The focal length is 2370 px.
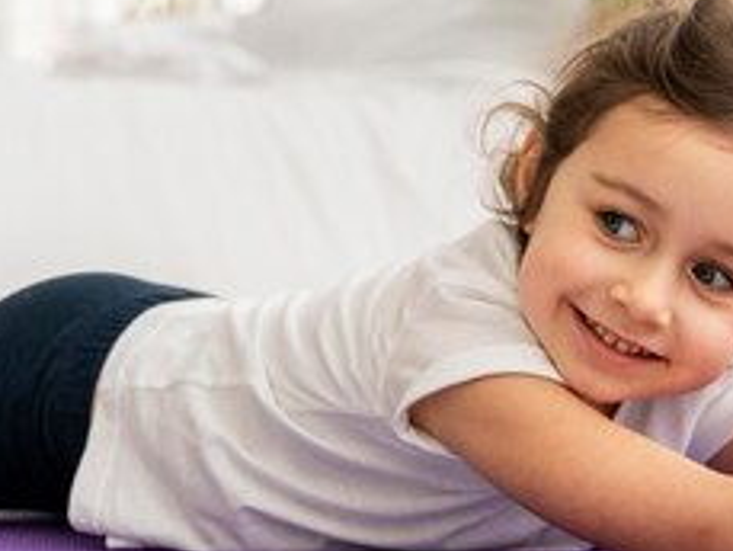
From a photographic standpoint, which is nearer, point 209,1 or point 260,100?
point 260,100

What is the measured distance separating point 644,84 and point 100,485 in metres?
0.50

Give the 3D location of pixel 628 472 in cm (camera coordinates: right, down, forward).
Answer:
(15, 11, 136)

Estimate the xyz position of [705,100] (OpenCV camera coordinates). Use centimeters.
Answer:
(20, -10, 138)

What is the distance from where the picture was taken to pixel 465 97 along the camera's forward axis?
11.9ft

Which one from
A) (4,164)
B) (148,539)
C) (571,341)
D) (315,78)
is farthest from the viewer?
(315,78)

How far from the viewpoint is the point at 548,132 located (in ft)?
4.82

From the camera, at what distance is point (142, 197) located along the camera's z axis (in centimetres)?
311

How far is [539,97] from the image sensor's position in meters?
1.56

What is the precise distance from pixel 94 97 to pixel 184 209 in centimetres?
19

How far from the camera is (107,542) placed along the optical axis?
167cm

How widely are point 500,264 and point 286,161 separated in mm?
1836

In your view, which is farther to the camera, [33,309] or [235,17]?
[235,17]

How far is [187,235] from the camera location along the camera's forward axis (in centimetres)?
315

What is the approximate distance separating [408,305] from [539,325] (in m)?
0.11

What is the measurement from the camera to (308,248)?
3299 mm

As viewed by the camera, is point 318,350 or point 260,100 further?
point 260,100

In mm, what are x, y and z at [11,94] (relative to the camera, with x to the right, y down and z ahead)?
(-449, -229, 3012)

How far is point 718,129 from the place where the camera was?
137cm

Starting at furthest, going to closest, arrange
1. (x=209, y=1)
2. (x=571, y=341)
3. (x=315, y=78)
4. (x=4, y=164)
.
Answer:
(x=209, y=1) → (x=315, y=78) → (x=4, y=164) → (x=571, y=341)

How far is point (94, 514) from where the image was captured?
5.47ft

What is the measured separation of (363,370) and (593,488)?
22 centimetres

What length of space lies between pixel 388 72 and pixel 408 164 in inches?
13.7
